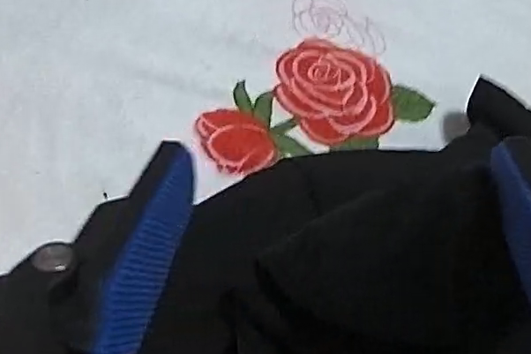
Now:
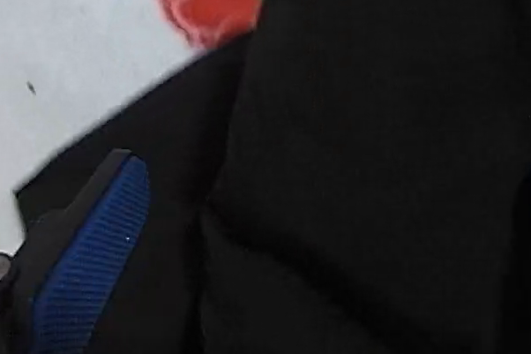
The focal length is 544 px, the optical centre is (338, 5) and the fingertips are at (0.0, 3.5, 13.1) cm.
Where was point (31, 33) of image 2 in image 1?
[103, 157]
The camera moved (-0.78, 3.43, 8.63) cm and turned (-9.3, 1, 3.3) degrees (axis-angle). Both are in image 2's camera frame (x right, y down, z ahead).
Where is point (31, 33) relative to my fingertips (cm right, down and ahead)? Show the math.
Match in image 1: (103, 157)
Lens distortion: too large to triangulate
Depth by eye ≈ 19.3 cm
Right of the camera ≈ -12.3 cm
Down from the camera ≈ 1.1 cm
Offset = (right, down, depth) - fingertips = (-12.3, 1.1, 19.3) - (0.0, 3.5, 13.1) = (-12.3, -2.4, 6.2) cm
Between the fingers? no
